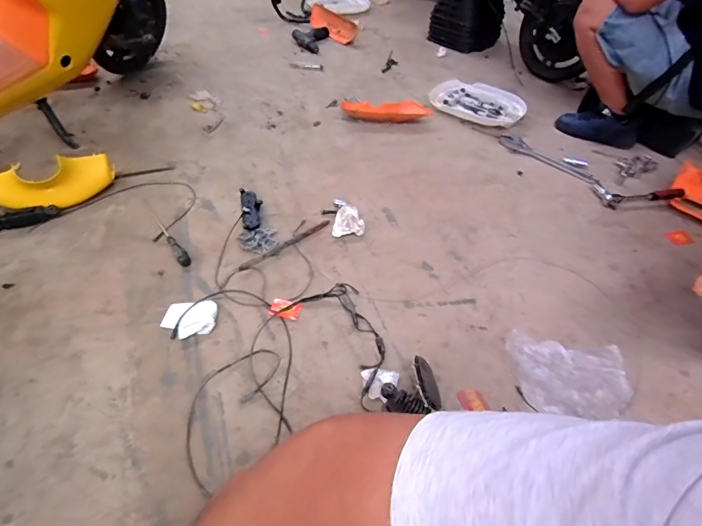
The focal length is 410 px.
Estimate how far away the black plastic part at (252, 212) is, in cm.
115.6
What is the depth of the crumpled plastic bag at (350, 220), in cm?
115.4
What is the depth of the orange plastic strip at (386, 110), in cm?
153.7
